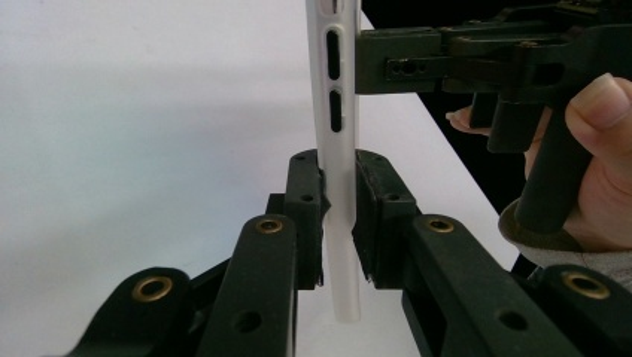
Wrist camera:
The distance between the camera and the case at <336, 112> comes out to 9 centimeters.
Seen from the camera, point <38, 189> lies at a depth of 16 centimeters.
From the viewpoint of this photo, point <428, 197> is 40 centimeters away.
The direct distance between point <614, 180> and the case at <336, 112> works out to 13 centimeters.
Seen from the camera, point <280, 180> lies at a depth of 26 centimeters.
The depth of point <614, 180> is 13 centimeters.
